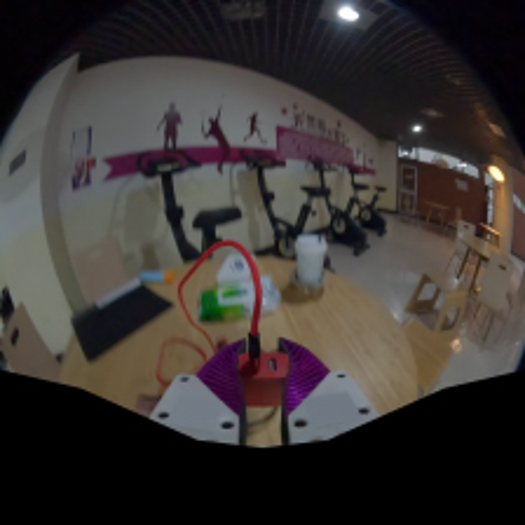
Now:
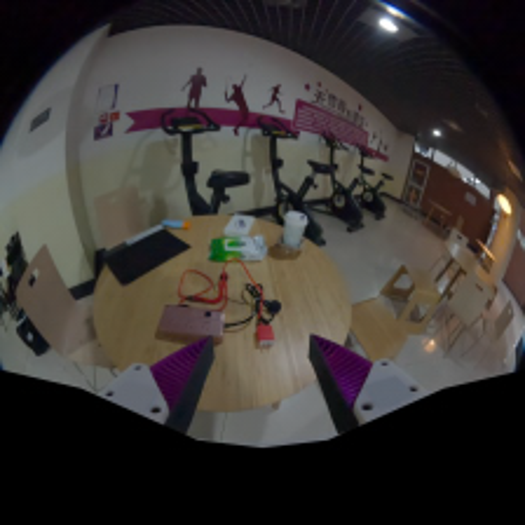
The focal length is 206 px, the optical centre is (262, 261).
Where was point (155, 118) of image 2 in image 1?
[133, 162]
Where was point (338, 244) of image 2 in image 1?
[348, 272]
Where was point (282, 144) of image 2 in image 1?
[270, 175]
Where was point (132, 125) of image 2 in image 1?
[110, 172]
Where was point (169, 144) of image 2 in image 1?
[151, 190]
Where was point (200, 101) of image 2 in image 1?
[177, 140]
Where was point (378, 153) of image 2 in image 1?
[365, 168]
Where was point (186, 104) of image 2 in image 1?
[163, 144]
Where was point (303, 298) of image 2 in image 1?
[347, 355]
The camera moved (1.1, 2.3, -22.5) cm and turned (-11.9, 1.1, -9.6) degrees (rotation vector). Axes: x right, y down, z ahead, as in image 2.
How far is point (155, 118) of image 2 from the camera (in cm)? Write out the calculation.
Match in image 1: (133, 162)
Lens distortion: too large to triangulate
Depth ≈ 139.4 cm
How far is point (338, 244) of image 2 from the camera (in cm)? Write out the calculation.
Match in image 1: (348, 272)
Lens distortion: small
With the camera's turn undone = (348, 272) rotated by (11.9, -1.1, 9.6) degrees = (344, 243)
Disparity in x = 344 − 338 = 6 px, too small to triangulate
Depth ≈ 265.3 cm
